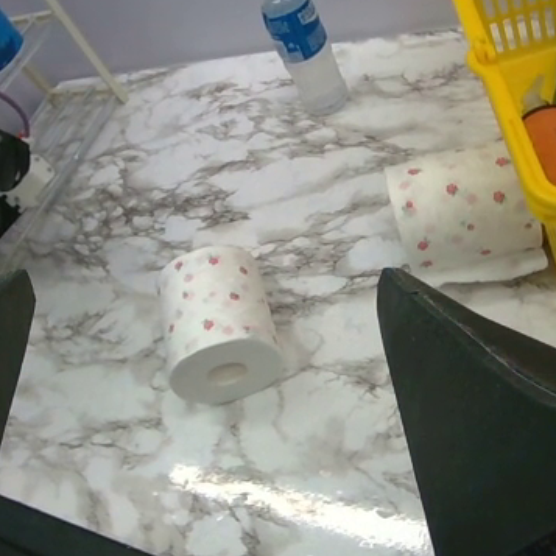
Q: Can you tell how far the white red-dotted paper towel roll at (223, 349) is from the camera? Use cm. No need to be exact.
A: I'd estimate 54 centimetres.
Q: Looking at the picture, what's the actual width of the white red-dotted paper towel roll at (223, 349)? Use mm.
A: Best guess: 101 millimetres.
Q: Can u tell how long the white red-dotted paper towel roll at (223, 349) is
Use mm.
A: Around 149 millimetres, longest side.
